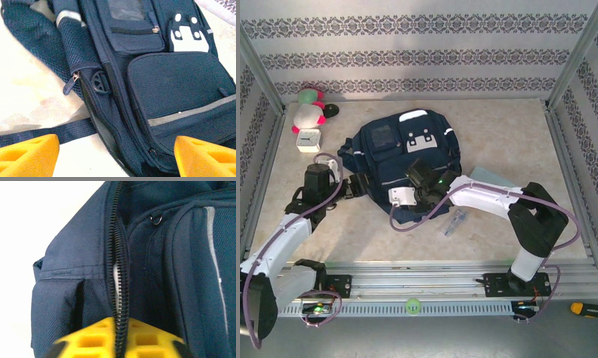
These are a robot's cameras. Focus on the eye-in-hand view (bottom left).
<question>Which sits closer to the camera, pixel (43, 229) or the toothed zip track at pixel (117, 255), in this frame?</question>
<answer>toothed zip track at pixel (117, 255)</answer>
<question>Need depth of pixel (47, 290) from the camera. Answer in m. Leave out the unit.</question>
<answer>0.094</answer>
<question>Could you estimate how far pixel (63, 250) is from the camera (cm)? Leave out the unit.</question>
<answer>9.4</answer>
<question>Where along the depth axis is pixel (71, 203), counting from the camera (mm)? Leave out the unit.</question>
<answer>138</answer>
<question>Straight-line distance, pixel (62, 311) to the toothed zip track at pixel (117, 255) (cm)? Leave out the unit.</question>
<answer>4.7</answer>
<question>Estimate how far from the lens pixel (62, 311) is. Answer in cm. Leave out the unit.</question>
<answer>8.6</answer>
